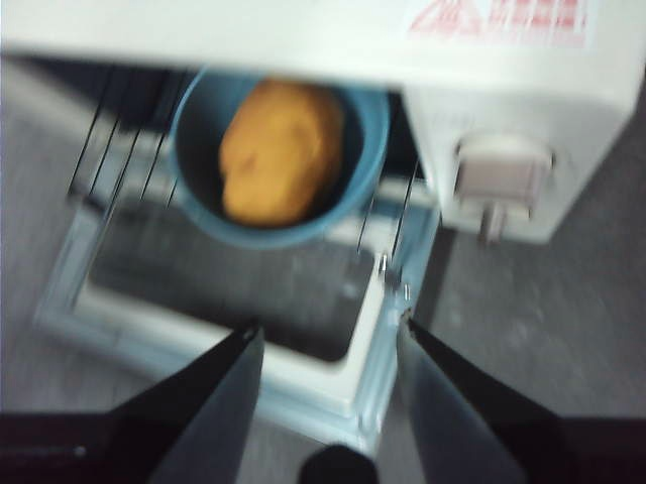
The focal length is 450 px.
Input: Is the pixel column number of the bowl at x=212, y=100 higher than that of the image's centre column?
Output: no
Input: Using clock directions with 12 straight ahead, is the bowl at x=212, y=100 nearer 3 o'clock or 9 o'clock for someone behind the camera facing the same way?
Output: 9 o'clock
